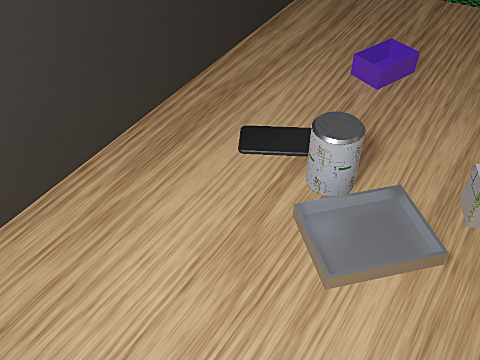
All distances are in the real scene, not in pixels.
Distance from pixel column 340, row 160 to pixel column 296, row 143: 14.7 centimeters
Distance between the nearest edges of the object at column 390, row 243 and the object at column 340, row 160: 1.6 centimeters
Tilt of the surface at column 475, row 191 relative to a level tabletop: 90 deg
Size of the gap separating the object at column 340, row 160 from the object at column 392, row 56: 24.6 centimeters
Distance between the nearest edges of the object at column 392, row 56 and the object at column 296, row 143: 17.6 centimeters
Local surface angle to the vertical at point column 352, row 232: 90 deg
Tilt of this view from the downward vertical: 46 deg
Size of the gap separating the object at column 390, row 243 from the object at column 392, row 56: 28.7 centimeters
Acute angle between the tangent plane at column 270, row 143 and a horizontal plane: 0 deg
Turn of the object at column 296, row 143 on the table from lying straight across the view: 5 deg
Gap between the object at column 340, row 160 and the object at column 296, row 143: 2.1 centimeters
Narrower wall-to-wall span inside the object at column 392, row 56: 6.9 centimeters
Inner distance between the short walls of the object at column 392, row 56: 10.3 centimeters
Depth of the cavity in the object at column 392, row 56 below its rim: 4.4 centimeters
